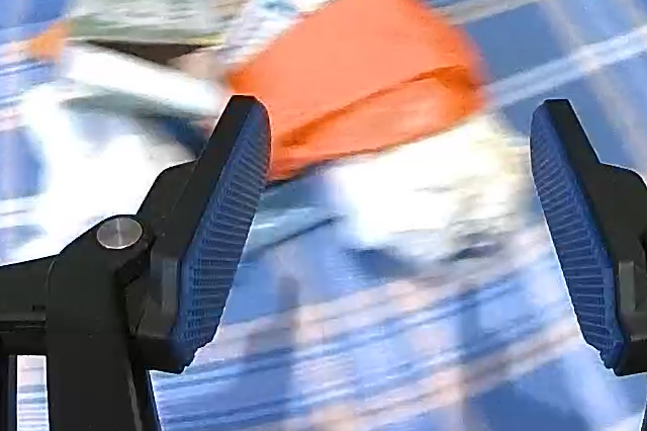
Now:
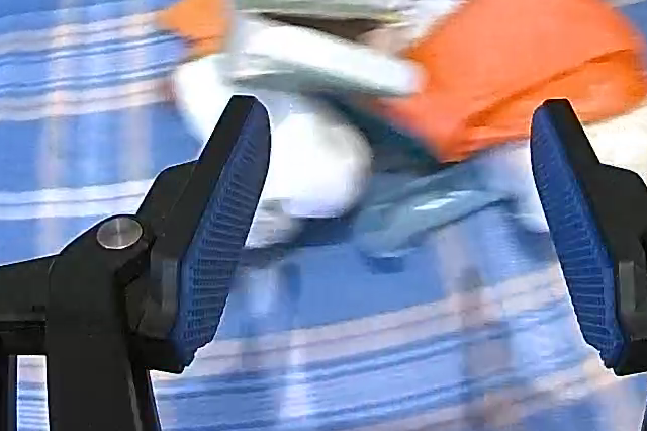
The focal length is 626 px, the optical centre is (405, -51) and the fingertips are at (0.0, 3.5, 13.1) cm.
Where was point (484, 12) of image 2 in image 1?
[309, 32]
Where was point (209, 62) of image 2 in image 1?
[48, 87]
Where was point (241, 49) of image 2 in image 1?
[63, 75]
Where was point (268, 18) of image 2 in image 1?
[92, 45]
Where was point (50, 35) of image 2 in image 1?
out of view
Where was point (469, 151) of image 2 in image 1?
[292, 169]
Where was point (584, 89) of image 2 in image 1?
[400, 108]
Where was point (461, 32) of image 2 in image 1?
[282, 54]
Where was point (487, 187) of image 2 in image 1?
[321, 204]
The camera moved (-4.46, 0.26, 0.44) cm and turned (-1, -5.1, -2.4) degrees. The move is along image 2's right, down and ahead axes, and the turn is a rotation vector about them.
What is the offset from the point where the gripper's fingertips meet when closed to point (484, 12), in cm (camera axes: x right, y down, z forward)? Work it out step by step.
Same point in image 1: (309, 32)
Lens distortion: small
With the camera's turn undone = (309, 32) rotated by (1, 5.1, 2.4) degrees = (362, 17)
Parallax in x = 362 - 484 = -122 px
Pixels from centre = 362 - 405 = -43 px
Depth = (focal length × move right - pixels from centre × move ahead) / parallax = (626 × (-4.46) - (-43) × 0.44) / (-122) = (-2791.96 - (-18.92)) / (-122) = -2773.04 / (-122) = 22.7 cm
Right of the camera = (x - centre x) × depth / focal length = (484 - 405) × 22.7 / 626 = 2.9 cm
Down from the camera = (y - centre y) × depth / focal length = (12 - (-51)) × 22.7 / 626 = 2.3 cm
Offset = (right, down, depth) - fingertips = (2.9, 2.3, 22.7) - (0.0, 3.5, 13.1) = (2.9, -1.2, 9.6) cm
Between the fingers? no
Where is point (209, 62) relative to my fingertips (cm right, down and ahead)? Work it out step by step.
Same point in image 1: (48, 87)
Lens distortion: too large to triangulate
Depth by eye ≈ 19.7 cm
Right of the camera ≈ -6.5 cm
Down from the camera ≈ 3.7 cm
Offset = (right, down, depth) - fingertips = (-6.5, 3.7, 19.7) - (0.0, 3.5, 13.1) = (-6.5, 0.2, 6.6) cm
Between the fingers? no
